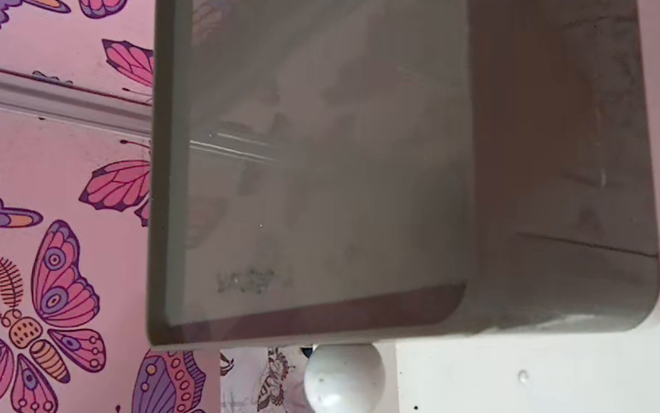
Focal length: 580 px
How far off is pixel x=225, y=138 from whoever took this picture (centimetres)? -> 22.6cm
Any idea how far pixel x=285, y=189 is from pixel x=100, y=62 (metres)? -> 0.615m
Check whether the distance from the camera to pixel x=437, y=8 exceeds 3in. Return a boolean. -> true
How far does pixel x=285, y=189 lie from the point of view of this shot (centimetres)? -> 18.1cm
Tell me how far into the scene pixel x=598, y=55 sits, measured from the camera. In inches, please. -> 5.3in
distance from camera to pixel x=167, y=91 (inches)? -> 11.1in
